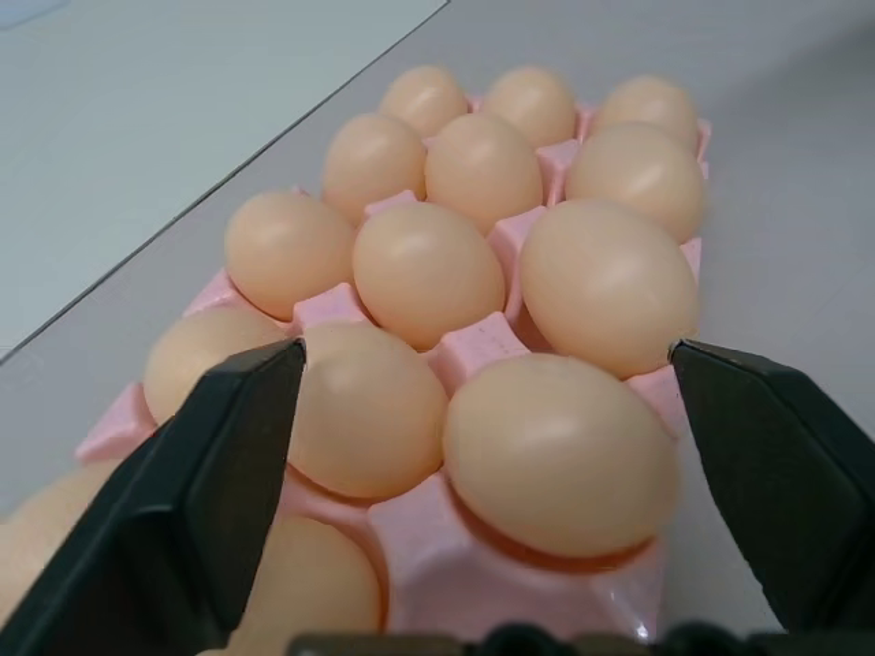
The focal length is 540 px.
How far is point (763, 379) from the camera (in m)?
0.076
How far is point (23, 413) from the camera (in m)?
0.180
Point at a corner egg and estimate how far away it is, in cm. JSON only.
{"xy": [606, 279], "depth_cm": 11.7}
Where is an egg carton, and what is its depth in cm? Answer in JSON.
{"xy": [457, 580], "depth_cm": 10.4}
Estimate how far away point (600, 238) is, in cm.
12.3
